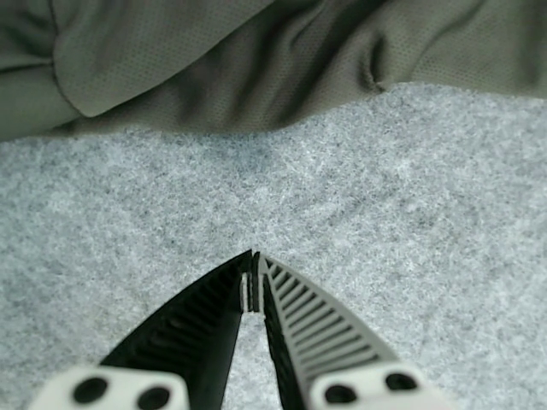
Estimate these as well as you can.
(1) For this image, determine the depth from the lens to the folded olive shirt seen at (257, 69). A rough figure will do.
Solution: 13cm
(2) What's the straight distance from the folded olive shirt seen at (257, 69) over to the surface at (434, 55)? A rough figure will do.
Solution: 6cm
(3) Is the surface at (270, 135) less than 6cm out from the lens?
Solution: No
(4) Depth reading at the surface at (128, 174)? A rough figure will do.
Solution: 14cm
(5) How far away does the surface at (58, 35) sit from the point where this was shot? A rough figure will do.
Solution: 12cm
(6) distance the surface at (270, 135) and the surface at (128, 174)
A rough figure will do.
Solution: 5cm
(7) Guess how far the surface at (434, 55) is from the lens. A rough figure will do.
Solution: 13cm
